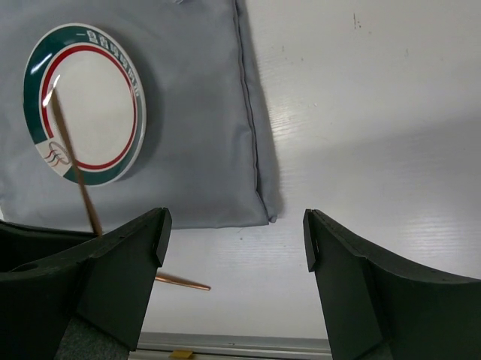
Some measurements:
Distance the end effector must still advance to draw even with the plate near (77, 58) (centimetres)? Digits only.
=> 27.2
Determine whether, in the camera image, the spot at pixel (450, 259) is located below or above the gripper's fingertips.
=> below
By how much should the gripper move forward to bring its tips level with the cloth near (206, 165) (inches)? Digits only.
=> 6.0
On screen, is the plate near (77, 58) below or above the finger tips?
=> above
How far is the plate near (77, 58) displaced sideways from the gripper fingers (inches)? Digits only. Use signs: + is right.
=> -8.3
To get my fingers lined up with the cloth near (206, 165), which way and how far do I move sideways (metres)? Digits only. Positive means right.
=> -0.043
